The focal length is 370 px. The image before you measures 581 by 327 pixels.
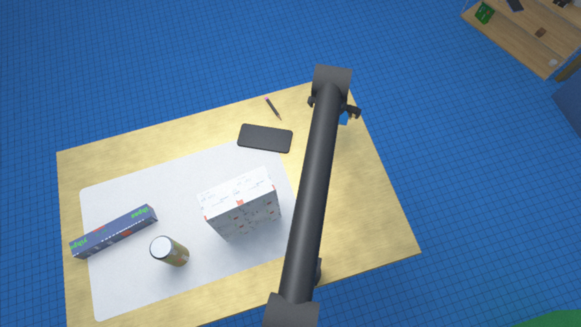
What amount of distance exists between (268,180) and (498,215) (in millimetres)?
1610

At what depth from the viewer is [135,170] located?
3.355ft

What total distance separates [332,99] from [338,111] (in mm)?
22

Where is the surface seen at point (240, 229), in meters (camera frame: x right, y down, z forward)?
(-0.122, 0.159, 0.888)

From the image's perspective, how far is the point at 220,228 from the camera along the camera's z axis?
2.671ft

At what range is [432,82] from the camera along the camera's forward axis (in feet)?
7.273

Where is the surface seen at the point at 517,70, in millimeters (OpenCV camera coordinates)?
(1379, -566, 2231)

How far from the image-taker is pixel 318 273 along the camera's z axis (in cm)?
77.7

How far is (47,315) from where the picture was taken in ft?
5.801

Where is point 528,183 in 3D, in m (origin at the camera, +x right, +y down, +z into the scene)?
(1.268, 0.109, 1.952)

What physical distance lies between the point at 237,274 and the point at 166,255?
0.629 ft

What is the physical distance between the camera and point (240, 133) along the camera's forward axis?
3.441 feet

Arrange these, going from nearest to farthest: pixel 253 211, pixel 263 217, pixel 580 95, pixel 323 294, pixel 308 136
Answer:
1. pixel 308 136
2. pixel 253 211
3. pixel 263 217
4. pixel 323 294
5. pixel 580 95

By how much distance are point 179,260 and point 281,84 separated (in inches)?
61.47

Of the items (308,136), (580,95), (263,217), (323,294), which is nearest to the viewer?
(308,136)

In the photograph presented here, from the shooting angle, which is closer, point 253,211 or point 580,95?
point 253,211

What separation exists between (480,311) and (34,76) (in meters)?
2.863

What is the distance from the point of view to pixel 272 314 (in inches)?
17.75

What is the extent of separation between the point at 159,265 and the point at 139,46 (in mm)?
1904

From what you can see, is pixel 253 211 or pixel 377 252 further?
pixel 377 252

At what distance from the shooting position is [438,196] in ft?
6.367

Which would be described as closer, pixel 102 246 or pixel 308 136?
pixel 308 136

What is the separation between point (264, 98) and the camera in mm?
1092
